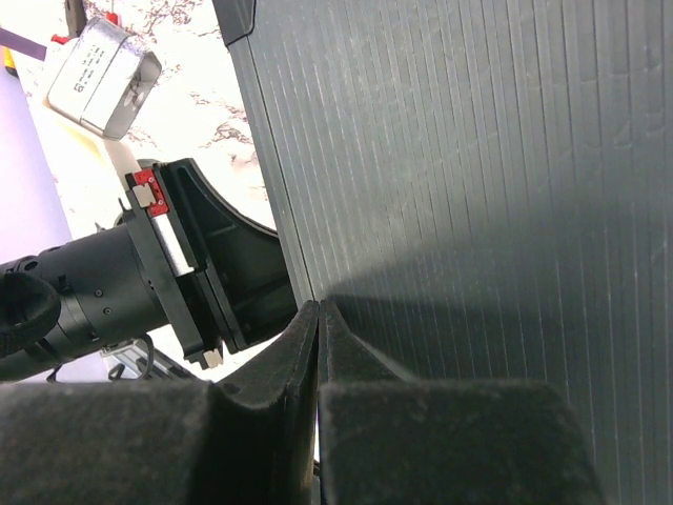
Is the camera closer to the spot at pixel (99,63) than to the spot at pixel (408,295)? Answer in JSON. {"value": false}
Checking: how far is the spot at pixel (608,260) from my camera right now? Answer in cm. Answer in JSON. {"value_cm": 8.4}
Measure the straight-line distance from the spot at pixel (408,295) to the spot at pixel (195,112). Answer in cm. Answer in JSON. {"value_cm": 27.9}
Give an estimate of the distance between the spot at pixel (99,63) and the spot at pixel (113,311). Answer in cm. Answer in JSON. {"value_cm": 10.5}
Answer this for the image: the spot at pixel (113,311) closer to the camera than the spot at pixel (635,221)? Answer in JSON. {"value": false}
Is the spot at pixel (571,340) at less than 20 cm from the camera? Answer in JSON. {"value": true}
